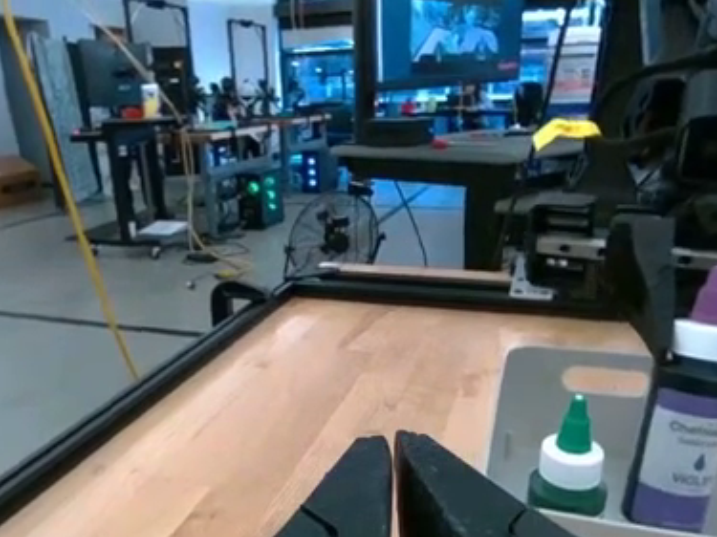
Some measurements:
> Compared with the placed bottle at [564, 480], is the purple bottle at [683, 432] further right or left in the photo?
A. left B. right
B
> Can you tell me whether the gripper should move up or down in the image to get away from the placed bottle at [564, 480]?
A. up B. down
A
